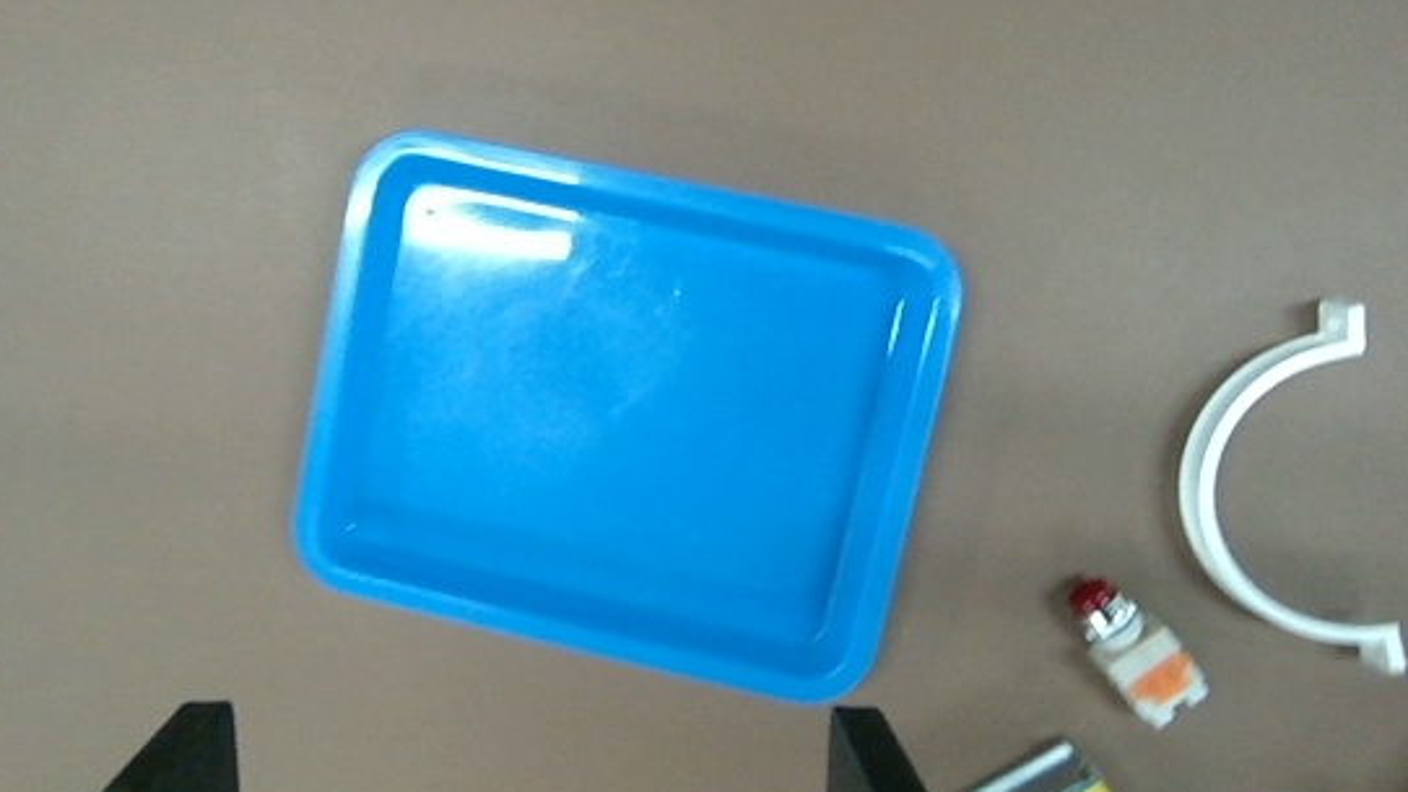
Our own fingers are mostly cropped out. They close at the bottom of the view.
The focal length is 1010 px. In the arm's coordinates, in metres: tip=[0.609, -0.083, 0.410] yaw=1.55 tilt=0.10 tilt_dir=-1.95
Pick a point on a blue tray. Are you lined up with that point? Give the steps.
Blue tray: at (624, 411)
Spot straight below the gripper: (649, 452)
Gap right in the picture ≈ -0.013 m
Gap up in the picture ≈ 0.024 m
Picture right, in the arm's axes = (cos(yaw), sin(yaw)) = (cos(1.55), sin(1.55)) = (0.021, 1.000)
Picture up, in the arm's axes = (-sin(yaw), cos(yaw)) = (-1.000, 0.021)
Move = gap right * picture right + gap up * picture up = -0.013 * (0.021, 1.000) + 0.024 * (-1.000, 0.021) = (-0.024, -0.012) m
Goal = tip + move = (0.609, -0.083) + (-0.024, -0.012) = (0.585, -0.095) m
Distance to move = sqrt((-0.024)^2 + (-0.012)^2) = 0.027 m
Lined up (within 0.02 m)? 0.027 >= 0.02, so no
